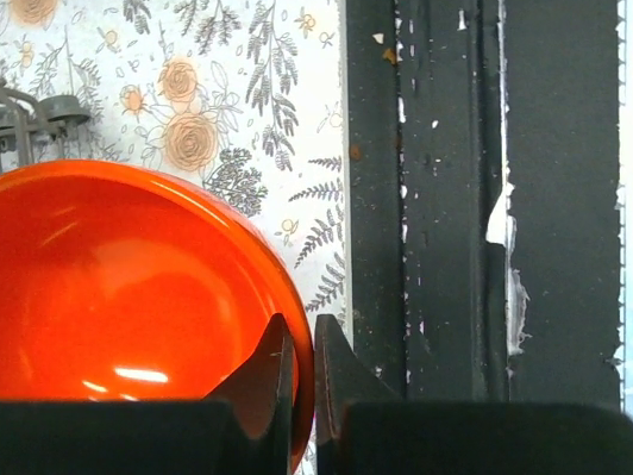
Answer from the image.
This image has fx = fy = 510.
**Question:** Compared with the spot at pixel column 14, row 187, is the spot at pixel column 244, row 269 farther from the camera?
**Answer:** yes

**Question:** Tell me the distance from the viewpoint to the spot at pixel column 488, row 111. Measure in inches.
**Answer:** 11.6 inches

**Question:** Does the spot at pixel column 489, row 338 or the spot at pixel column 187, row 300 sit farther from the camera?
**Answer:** the spot at pixel column 489, row 338

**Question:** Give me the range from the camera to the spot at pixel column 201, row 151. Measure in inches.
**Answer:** 13.8 inches

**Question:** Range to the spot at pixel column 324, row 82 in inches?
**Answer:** 12.7 inches

